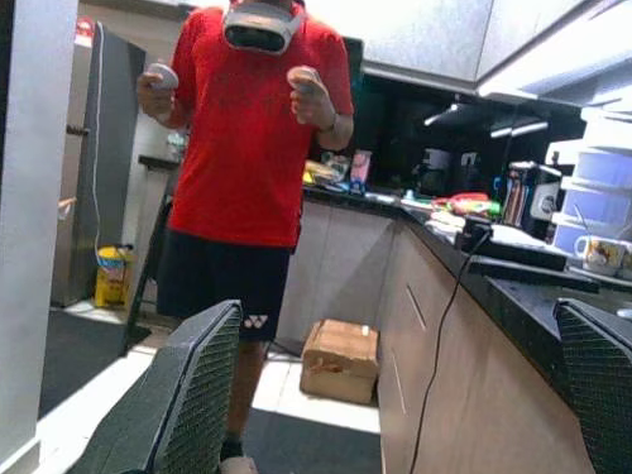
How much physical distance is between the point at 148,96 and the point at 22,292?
0.513m

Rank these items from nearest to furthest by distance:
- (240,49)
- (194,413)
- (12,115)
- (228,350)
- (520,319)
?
(194,413) < (228,350) < (520,319) < (12,115) < (240,49)

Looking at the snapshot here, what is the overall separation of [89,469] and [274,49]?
1196 millimetres

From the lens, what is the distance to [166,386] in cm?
7.8

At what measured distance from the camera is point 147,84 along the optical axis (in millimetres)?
1070

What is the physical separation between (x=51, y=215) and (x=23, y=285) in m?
0.168

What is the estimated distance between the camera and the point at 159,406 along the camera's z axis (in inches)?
2.93

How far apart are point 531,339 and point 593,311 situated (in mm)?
516

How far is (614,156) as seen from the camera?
1.223 m

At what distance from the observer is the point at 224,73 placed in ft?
3.908

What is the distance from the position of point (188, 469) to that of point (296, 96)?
106.4 centimetres

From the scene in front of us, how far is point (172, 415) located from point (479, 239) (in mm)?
878

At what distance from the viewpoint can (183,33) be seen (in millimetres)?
1256

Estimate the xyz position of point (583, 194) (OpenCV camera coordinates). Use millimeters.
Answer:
(680, -109, 1283)

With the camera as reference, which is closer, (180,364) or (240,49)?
(180,364)

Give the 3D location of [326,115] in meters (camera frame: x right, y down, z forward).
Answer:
(0.023, -0.264, 1.131)

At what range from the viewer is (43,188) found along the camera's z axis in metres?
1.168

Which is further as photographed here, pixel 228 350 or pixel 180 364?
pixel 228 350

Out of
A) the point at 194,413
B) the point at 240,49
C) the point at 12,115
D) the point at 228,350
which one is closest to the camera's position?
the point at 194,413

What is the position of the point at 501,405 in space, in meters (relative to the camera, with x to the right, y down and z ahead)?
(0.253, 0.230, 0.688)

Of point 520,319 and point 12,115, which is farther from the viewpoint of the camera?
point 12,115

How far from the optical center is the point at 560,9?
133.6 centimetres

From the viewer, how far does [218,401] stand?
9.5 centimetres
